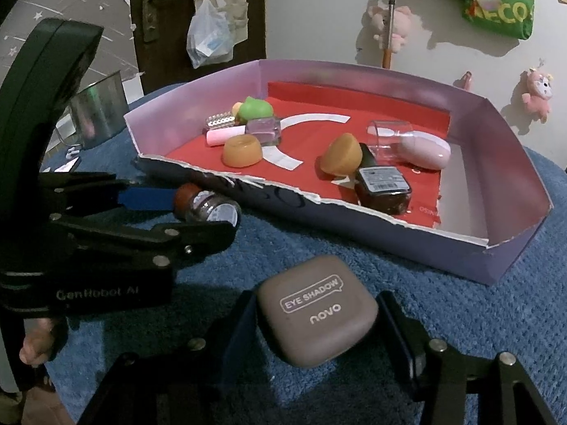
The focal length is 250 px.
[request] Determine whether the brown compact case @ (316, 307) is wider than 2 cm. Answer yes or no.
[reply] Yes
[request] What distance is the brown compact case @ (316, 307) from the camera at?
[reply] Around 10.5 cm
